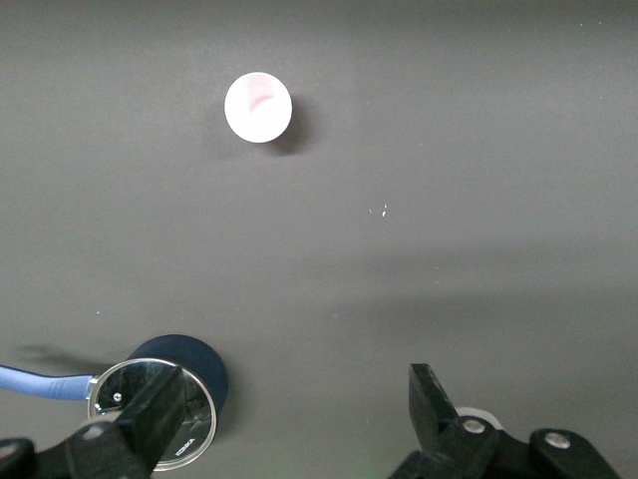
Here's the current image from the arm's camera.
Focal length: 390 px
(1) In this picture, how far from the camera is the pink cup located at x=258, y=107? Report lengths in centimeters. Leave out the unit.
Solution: 44.7
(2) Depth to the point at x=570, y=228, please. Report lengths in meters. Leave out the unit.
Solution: 0.541
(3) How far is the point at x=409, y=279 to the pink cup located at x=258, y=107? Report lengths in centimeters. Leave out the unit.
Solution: 31.2
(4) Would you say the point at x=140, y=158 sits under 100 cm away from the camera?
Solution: Yes
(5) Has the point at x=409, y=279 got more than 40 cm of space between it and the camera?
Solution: Yes
